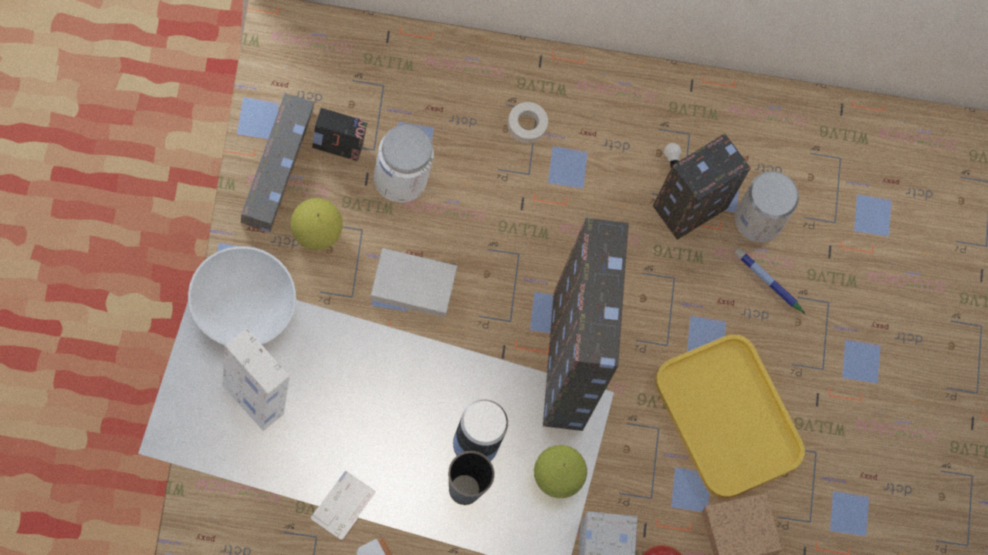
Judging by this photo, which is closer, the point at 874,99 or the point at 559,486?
the point at 559,486

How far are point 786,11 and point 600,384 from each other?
638mm

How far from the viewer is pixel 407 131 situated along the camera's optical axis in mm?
3749

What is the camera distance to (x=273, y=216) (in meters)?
3.779

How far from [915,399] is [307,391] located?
88.5 cm

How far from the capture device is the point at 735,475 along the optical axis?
376.7 centimetres

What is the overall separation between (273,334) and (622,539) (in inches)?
22.45

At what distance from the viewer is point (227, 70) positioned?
4681 millimetres

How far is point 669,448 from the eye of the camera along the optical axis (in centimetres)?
377.2

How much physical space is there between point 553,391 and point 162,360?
3.448ft

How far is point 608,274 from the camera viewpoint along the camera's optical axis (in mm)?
3509

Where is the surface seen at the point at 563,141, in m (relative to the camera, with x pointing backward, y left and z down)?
(-3.909, -0.102, -0.202)

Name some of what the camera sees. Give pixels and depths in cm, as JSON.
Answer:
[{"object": "box", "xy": [701, 186], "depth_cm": 372.9}, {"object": "can", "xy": [766, 206], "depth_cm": 379.2}]

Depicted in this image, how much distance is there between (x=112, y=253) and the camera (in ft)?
14.911

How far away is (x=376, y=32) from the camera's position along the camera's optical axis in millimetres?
3931

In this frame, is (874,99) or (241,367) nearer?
(241,367)

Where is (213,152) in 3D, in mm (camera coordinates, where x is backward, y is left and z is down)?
(-4627, 493, -220)
